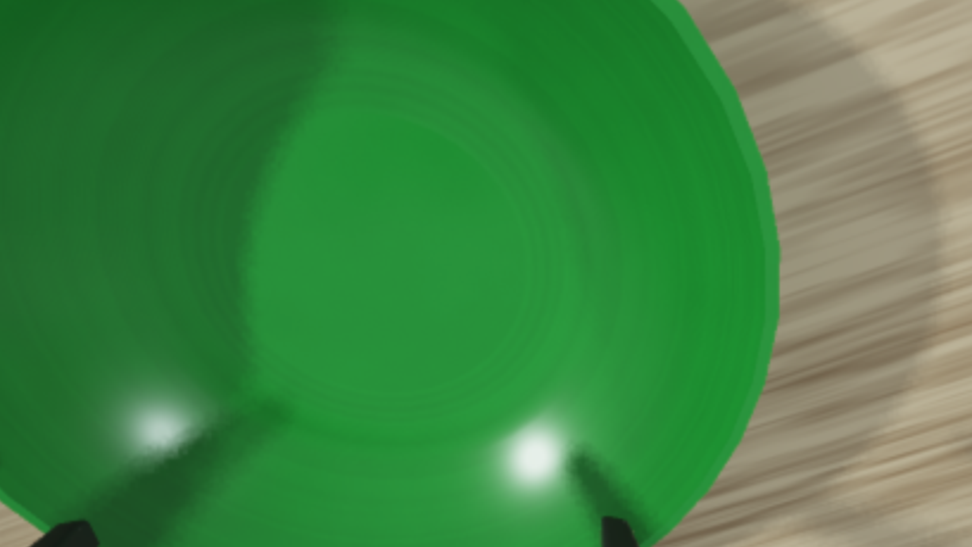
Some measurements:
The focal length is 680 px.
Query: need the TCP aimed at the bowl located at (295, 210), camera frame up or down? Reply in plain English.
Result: Judging by the wrist camera, the tool tip reaches alignment with the bowl by moving up.
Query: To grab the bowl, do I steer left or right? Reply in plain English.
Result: With the gripper as reference, the bowl sits to the left.
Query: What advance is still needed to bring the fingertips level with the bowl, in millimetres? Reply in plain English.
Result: For the fingertips to be even with the bowl, the arm must advance 87 mm.
